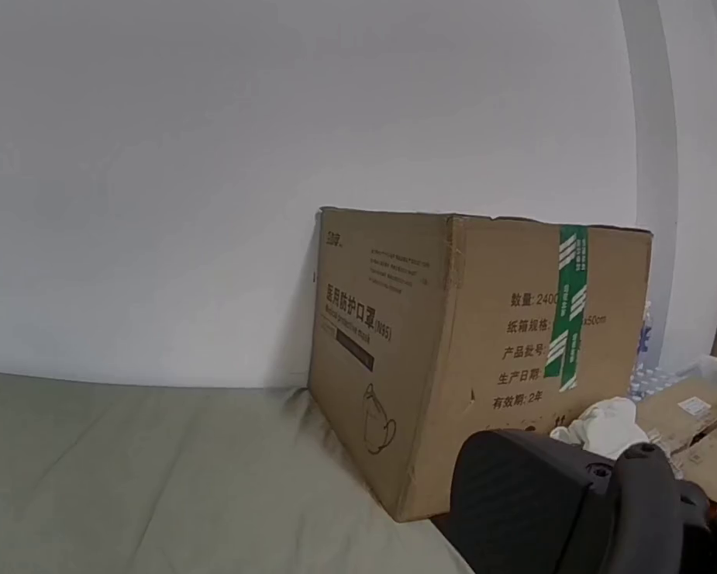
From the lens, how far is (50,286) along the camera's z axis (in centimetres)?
93.2

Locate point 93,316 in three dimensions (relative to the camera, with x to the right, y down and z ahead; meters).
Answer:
(-0.670, 0.095, 0.990)

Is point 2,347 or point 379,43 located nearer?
point 2,347

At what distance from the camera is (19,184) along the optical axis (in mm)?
852

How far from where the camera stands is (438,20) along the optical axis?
1.21m

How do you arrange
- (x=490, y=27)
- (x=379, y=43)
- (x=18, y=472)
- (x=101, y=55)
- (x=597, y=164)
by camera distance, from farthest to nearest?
(x=597, y=164)
(x=490, y=27)
(x=379, y=43)
(x=101, y=55)
(x=18, y=472)

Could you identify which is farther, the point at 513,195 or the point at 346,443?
the point at 513,195

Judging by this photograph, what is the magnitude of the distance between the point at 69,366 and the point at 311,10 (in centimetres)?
119.4

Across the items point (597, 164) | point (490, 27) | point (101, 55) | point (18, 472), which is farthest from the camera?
point (597, 164)

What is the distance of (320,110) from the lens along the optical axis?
3.678ft

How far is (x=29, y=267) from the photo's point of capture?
2.957 feet

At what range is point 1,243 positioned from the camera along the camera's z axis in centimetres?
85.8

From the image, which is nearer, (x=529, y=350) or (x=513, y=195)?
(x=529, y=350)

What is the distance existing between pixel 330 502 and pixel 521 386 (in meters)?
0.37

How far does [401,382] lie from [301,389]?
0.54 metres

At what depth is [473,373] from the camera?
67.4 centimetres

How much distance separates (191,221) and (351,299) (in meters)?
0.46

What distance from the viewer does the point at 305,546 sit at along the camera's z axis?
1.957 feet

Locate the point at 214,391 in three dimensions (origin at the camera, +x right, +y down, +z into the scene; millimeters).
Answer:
(-364, 282, 1103)

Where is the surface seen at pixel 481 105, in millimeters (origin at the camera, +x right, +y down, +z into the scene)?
(418, -543, 1312)

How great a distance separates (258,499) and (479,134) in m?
1.17

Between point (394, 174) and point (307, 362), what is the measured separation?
1.907 feet

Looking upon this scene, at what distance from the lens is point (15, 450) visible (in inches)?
24.12
